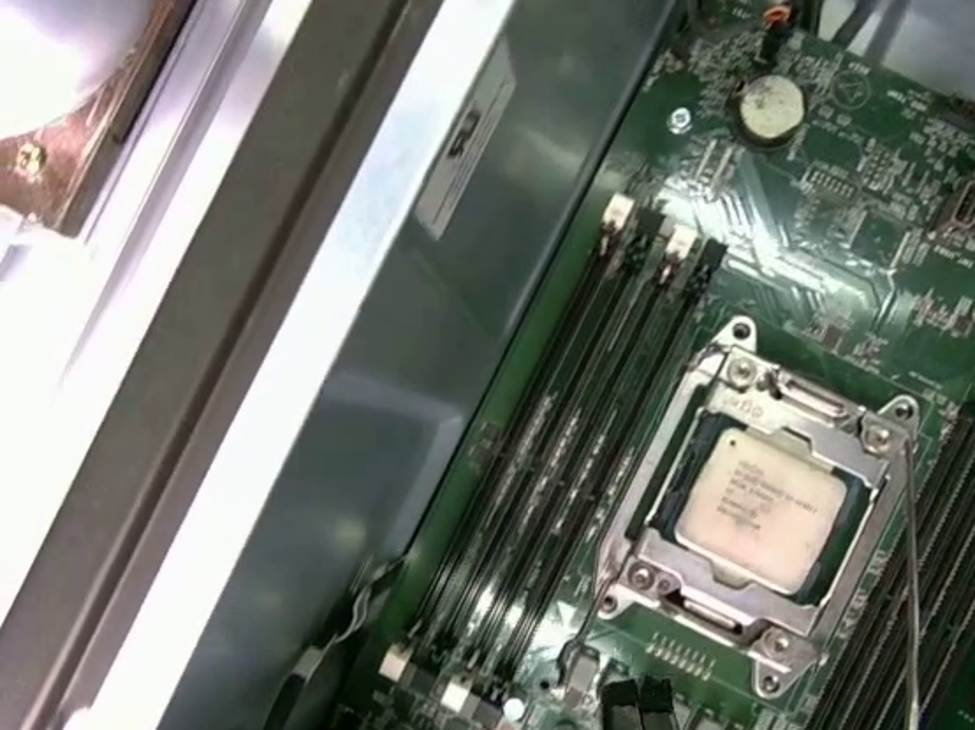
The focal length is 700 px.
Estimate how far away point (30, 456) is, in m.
0.244
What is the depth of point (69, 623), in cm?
7.0
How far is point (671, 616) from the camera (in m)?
0.211
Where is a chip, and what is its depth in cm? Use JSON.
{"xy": [761, 511], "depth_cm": 20.8}
